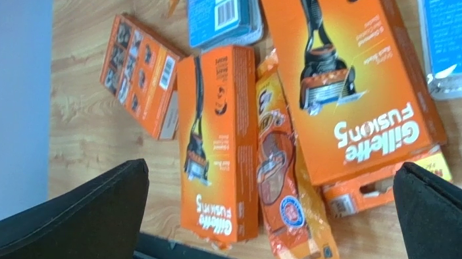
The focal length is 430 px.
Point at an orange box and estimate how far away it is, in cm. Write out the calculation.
Location: (218, 135)
Edges: (217, 48), (219, 247)
Apparent size = √((219 − 217)² + (247 − 48)²) = 199 px
Real size ≈ 18.4 cm
Depth = focal length × real size ÷ apparent size = 430 × 18.4 ÷ 199 = 39.8 cm
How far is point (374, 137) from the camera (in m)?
0.28
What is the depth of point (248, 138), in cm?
38.1
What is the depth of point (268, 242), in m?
0.38
